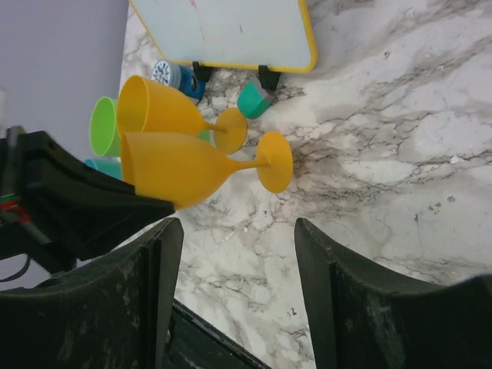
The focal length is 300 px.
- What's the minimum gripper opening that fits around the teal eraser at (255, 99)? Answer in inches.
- approx. 1.8 in
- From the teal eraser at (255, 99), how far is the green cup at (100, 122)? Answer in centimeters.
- approx. 23.2 cm
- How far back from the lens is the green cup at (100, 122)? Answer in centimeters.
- approx. 44.2 cm
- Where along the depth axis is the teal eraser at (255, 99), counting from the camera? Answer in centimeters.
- approx. 42.1 cm
